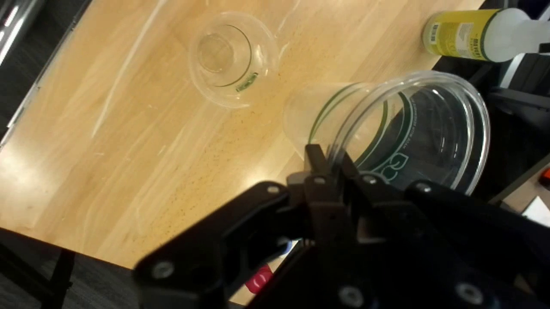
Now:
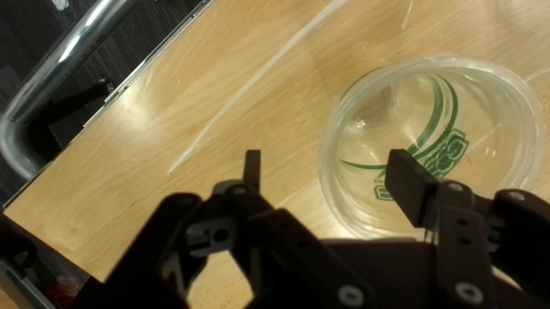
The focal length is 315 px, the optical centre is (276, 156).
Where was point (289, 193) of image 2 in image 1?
[181, 126]
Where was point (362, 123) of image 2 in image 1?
[207, 64]
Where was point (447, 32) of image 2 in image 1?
[232, 2]
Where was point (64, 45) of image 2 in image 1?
out of view
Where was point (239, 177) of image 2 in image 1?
[145, 124]
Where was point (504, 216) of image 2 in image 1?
on the gripper
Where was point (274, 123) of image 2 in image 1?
[154, 80]
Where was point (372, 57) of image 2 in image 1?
[198, 25]
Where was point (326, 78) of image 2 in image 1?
[176, 44]
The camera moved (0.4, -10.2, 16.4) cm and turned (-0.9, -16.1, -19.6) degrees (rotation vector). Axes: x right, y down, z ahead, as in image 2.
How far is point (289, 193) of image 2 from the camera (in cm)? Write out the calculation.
In image 1: (181, 126)
Lens distortion: small
Without the rotation = (181, 126) rotated by (0.9, 16.1, 19.6) degrees = (286, 108)
Parallax in y = 108 - 193 = -85 px
Pixels from centre = 108 - 156 = -48 px
Depth = (focal length × move down - pixels from centre × move ahead) / parallax = (315 × (-10.2) - (-48) × 16.4) / (-85) = (-3213 - (-787.2)) / (-85) = -2425.8 / (-85) = 28.5 cm
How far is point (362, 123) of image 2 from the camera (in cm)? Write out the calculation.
In image 1: (207, 64)
Lens distortion: small
Without the rotation = (207, 64) rotated by (0.9, 16.1, 19.6) degrees = (330, 57)
Parallax in y = 57 - 123 = -66 px
Pixels from centre = 57 - 156 = -99 px
Depth = (focal length × move down - pixels from centre × move ahead) / parallax = (315 × (-10.2) - (-99) × 16.4) / (-66) = (-3213 - (-1623.6)) / (-66) = -1589.4 / (-66) = 24.1 cm
